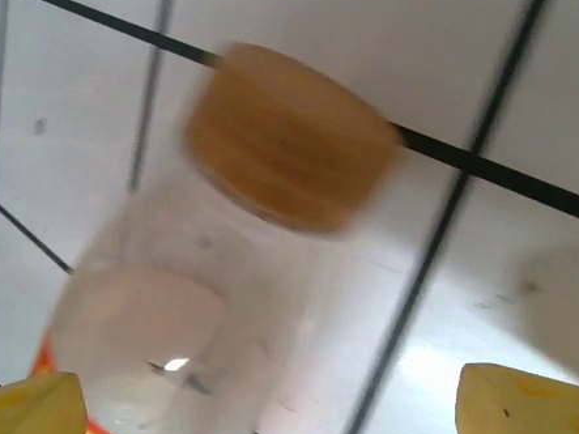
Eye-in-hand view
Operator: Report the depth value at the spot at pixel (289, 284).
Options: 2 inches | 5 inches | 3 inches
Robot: 5 inches
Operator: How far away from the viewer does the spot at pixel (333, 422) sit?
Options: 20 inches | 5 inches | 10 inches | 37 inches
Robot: 5 inches
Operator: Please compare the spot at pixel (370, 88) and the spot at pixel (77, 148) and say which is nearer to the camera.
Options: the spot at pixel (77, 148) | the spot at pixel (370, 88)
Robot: the spot at pixel (370, 88)
